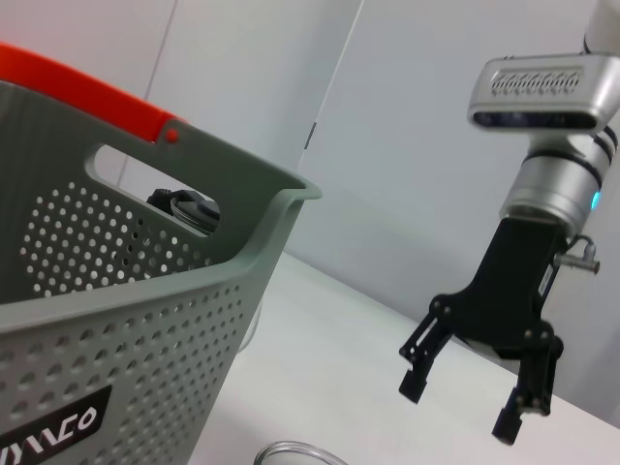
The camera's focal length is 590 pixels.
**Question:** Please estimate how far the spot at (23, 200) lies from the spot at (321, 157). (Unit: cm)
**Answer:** Somewhere around 56.2 cm.

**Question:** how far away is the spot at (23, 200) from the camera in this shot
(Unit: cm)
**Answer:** Close to 42.2 cm.

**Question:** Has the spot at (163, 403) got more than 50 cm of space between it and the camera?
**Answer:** nope

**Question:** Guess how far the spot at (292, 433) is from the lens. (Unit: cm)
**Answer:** Approximately 45.6 cm.

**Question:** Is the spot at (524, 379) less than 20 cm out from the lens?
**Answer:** nope

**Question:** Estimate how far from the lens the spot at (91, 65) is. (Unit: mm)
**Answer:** Its depth is about 492 mm.

